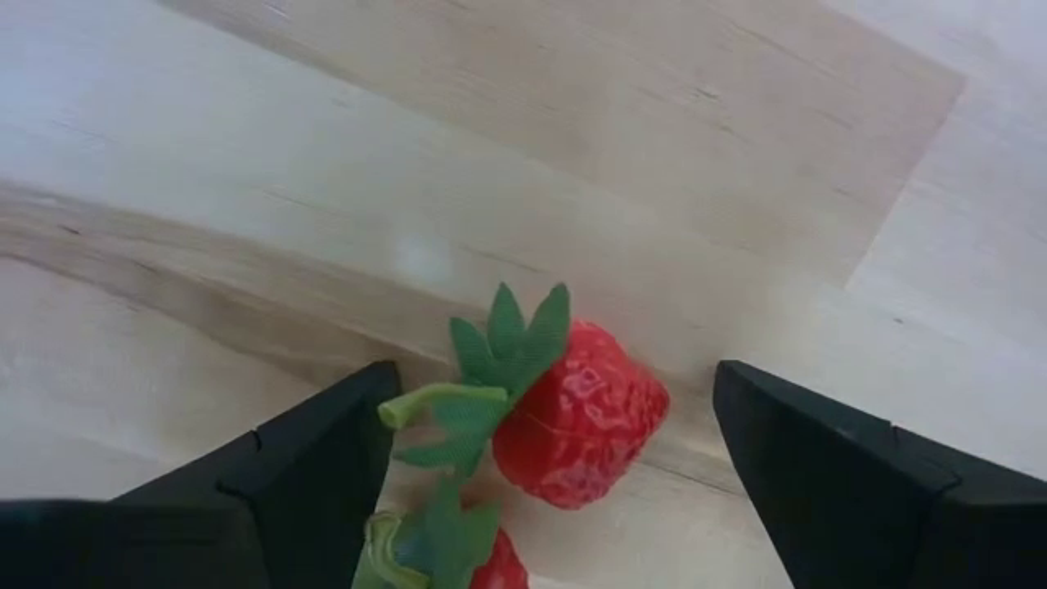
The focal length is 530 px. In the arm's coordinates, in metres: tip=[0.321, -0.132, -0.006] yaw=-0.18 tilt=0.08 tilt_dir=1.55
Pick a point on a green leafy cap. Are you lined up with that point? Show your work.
Green leafy cap: pixel (521, 357)
Spot straight below the gripper: (572, 382)
Error right in the picture ≈ -0.010 m
Error up in the picture ≈ 0.010 m
Picture right, in the arm's axes = (cos(yaw), sin(yaw)) = (cos(-0.18), sin(-0.18)) = (0.984, -0.179)
Picture up, in the arm's axes = (-sin(yaw), cos(yaw)) = (0.179, 0.984)
Move = error right × picture right + error up × picture up = -0.010 × (0.984, -0.179) + 0.010 × (0.179, 0.984) = (-0.008, 0.012) m
Goal = tip + move = (0.321, -0.132) + (-0.008, 0.012) = (0.313, -0.120) m
Length of the move = √((-0.008)² + 0.012²) = 0.014 m
Lined up (within 0.02 m)? 0.014 < 0.02, so yes
